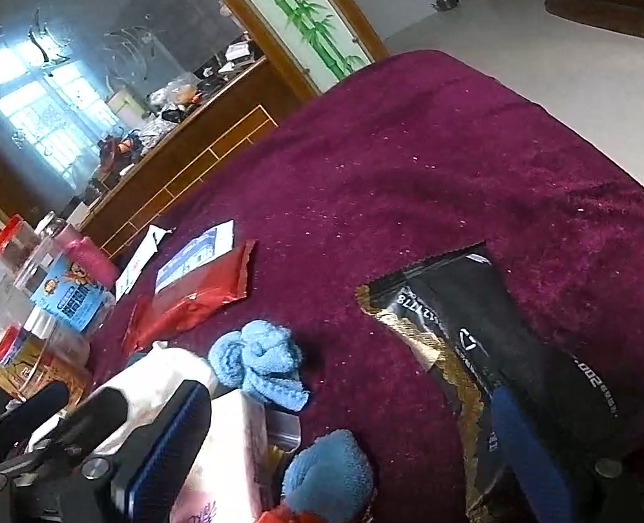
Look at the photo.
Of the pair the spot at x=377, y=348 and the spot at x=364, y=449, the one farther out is the spot at x=377, y=348.
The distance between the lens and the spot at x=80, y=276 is 553 mm.
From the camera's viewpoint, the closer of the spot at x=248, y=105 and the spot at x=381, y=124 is the spot at x=381, y=124.
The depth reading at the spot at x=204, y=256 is 427 mm.
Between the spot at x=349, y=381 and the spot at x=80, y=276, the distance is 532 mm.
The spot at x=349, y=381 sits 209 mm from the camera.
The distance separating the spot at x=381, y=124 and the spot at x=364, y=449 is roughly 336 mm.
